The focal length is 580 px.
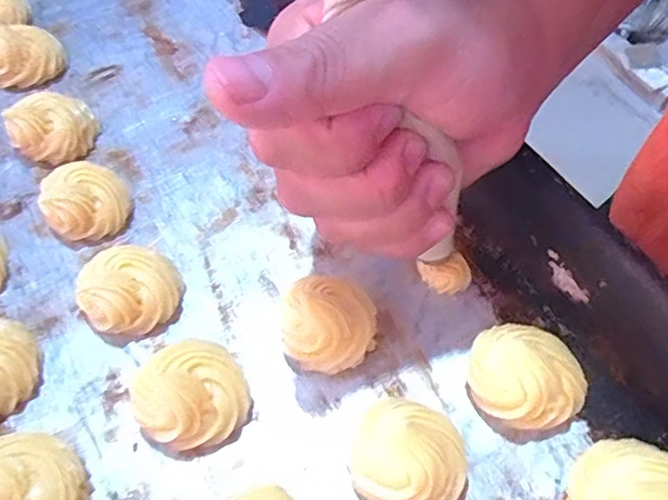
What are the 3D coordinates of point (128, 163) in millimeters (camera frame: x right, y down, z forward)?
(-103, -44, 291)

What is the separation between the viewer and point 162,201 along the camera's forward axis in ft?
0.909

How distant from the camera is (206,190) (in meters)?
0.280

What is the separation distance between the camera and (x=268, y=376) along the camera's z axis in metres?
0.225

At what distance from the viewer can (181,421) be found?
0.201 metres

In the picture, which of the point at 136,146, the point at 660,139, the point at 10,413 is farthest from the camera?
the point at 660,139

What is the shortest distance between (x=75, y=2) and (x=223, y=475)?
313mm

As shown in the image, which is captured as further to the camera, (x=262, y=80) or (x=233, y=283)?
(x=233, y=283)

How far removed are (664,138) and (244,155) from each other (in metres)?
0.447

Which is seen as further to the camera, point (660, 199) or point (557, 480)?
point (660, 199)

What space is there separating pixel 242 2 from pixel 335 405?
0.265m

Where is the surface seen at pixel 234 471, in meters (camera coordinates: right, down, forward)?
(-0.035, 0.079, 0.207)

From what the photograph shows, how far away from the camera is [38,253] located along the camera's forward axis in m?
0.264

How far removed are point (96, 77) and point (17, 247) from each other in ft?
0.380

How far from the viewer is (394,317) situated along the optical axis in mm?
237

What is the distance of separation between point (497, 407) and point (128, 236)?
0.176m

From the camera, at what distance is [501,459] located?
0.669 feet

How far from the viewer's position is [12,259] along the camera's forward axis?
262mm

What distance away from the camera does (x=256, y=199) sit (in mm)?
273

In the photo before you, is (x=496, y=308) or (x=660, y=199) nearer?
(x=496, y=308)

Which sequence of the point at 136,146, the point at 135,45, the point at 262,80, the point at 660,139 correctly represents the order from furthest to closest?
the point at 660,139 → the point at 135,45 → the point at 136,146 → the point at 262,80

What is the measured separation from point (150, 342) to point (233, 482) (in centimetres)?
6.8

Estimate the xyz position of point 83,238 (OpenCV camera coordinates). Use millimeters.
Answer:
(-114, -5, 262)
